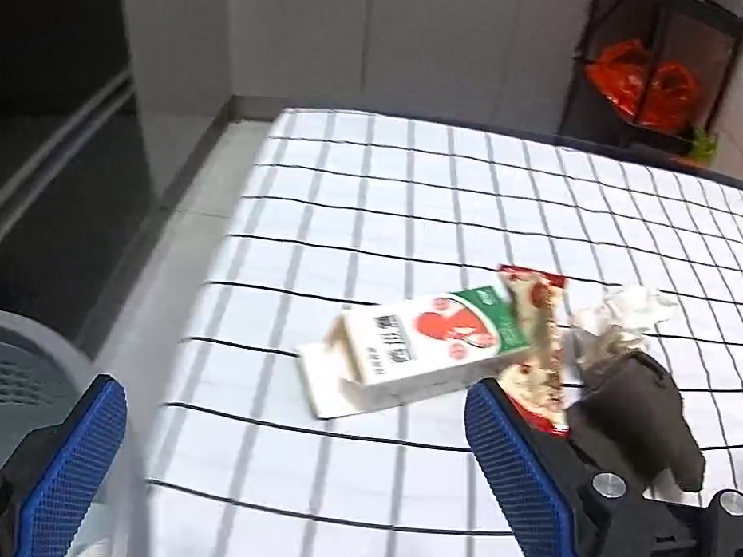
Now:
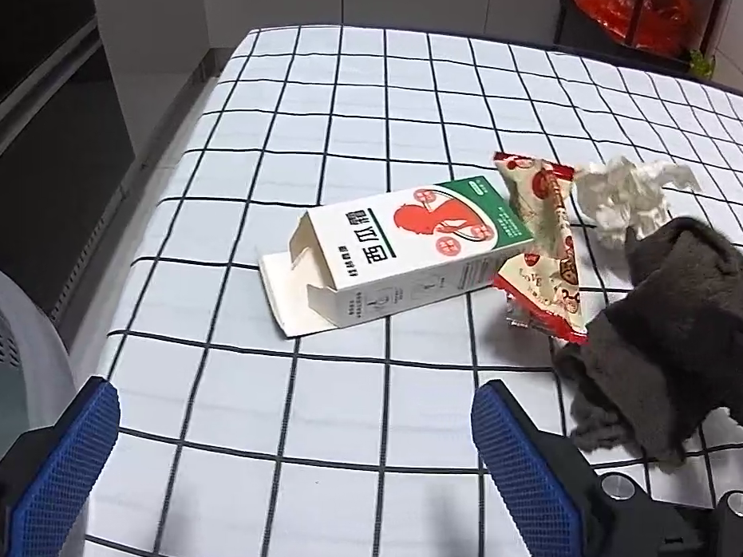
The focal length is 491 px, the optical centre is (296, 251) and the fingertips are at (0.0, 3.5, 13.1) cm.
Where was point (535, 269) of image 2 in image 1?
[527, 378]
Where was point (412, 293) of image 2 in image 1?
[426, 387]
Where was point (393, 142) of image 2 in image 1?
[415, 241]
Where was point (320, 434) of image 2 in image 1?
[346, 499]
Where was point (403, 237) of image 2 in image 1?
[422, 341]
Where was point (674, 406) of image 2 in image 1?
[631, 468]
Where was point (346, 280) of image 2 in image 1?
[374, 378]
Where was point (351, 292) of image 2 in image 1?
[377, 387]
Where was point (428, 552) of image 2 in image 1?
out of view
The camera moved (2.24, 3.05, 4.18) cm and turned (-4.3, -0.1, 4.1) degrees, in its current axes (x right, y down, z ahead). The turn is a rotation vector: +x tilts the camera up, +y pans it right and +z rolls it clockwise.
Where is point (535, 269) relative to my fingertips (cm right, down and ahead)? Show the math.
In image 1: (527, 378)
Lens distortion: too large to triangulate
Estimated depth ≈ 18.8 cm
Right of the camera ≈ 10.0 cm
Down from the camera ≈ 0.8 cm
From the fingertips = (right, down, depth) - fingertips = (10.0, 0.8, 18.8) - (0.0, 3.5, 13.1) = (10.0, -2.7, 5.7) cm
Between the fingers? no
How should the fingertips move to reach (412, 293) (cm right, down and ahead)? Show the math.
In image 1: (426, 387)
Lens distortion: too large to triangulate
Estimated depth ≈ 21.4 cm
Right of the camera = (x - centre x) * depth / focal length = (412 - 296) * 21.4 / 491 = 5.1 cm
Down from the camera = (y - centre y) * depth / focal length = (293 - 251) * 21.4 / 491 = 1.8 cm
From the fingertips = (right, down, depth) - fingertips = (5.1, 1.8, 21.4) - (0.0, 3.5, 13.1) = (5.1, -1.7, 8.3) cm
Between the fingers? no
